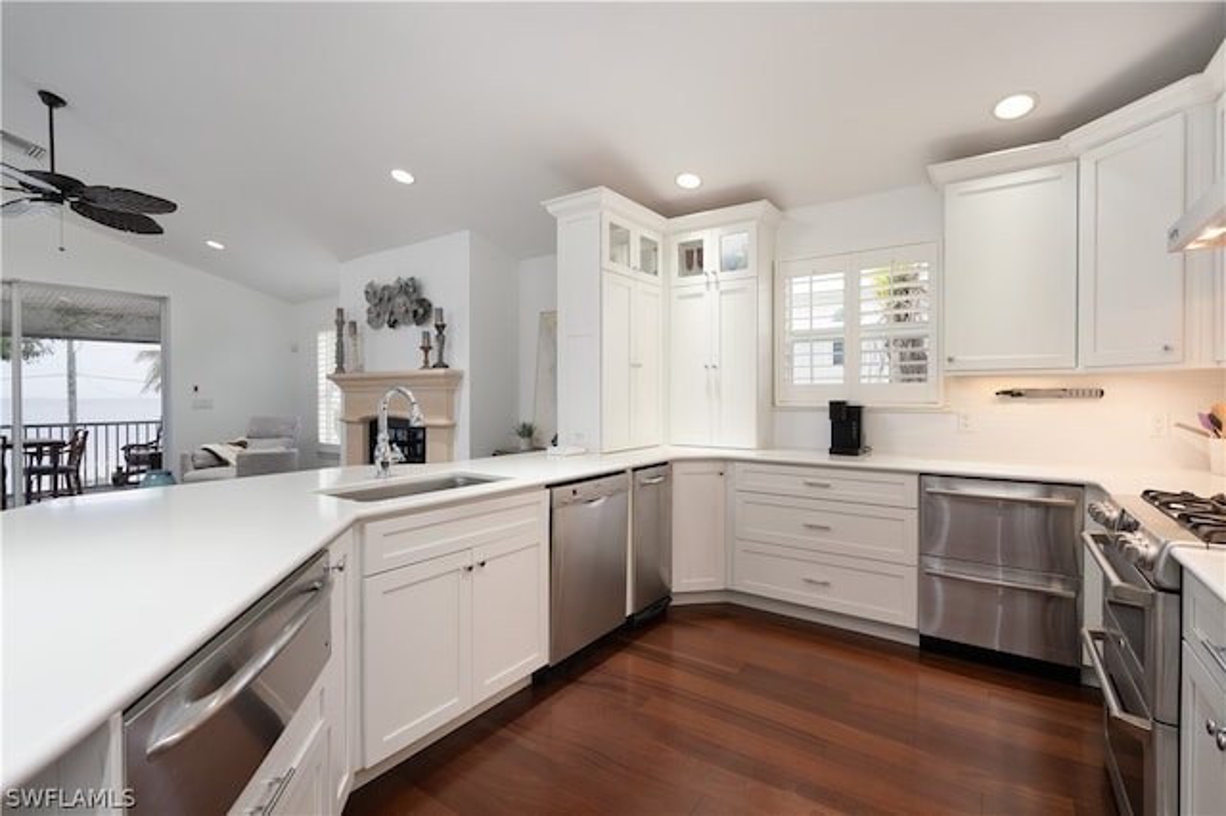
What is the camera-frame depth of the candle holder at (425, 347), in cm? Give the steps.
Edge pixels: (425, 330), (426, 369)
True span across the line of sight: about 35.7 cm
Span in pixels = sqrt((426 - 425)^2 + (369 - 330)^2) = 39 px
Focal length: about 560 px
Depth = focal length * true span / span in pixels = 560 * 35.7 / 39 = 512.6 cm
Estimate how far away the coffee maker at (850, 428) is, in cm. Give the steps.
Edge pixels: (845, 400), (845, 456)
True span across the line of sight: about 33.0 cm
Span in pixels = 456 - 400 = 56 px
Depth = focal length * true span / span in pixels = 560 * 33.0 / 56 = 330.0 cm
